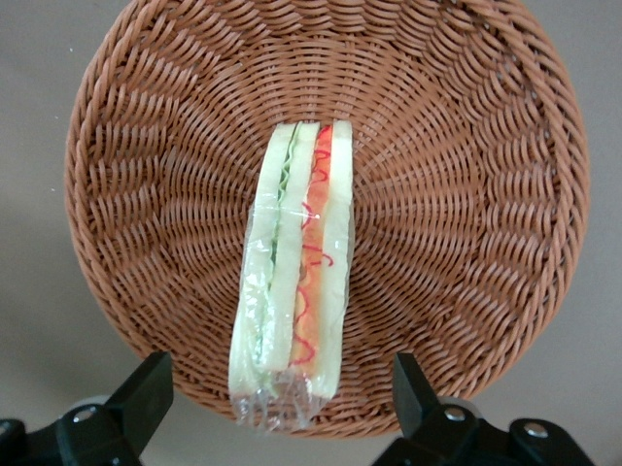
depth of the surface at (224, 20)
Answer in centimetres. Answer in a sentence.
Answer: Along the camera's viewing axis, the surface at (224, 20) is 21.4 cm out.
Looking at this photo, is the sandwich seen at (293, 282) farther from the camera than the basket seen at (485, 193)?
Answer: No
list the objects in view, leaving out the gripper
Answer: A round wicker basket and a sandwich in clear plastic wrap.
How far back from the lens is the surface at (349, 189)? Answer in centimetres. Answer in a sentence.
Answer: The distance from the camera to the surface at (349, 189) is 19.9 cm.
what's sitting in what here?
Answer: Sandwich in the wicker basket.
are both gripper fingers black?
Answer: Yes, both gripper fingers are black.
